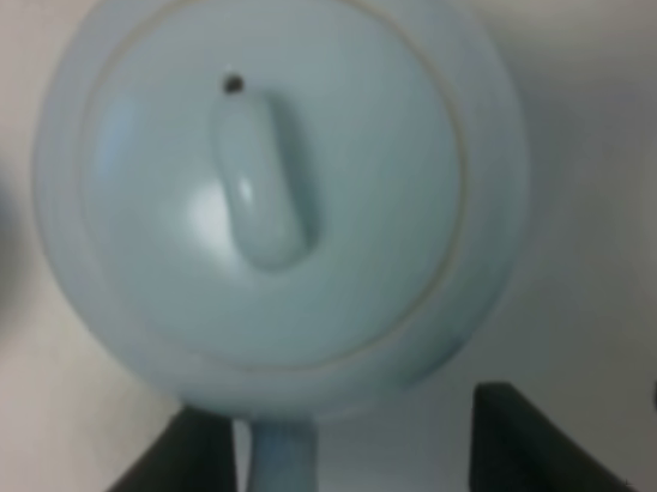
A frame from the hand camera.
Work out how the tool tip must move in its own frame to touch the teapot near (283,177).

It's 9 mm to the left, 49 mm up and 19 mm back.

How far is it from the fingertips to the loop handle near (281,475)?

Roughly 19 mm.

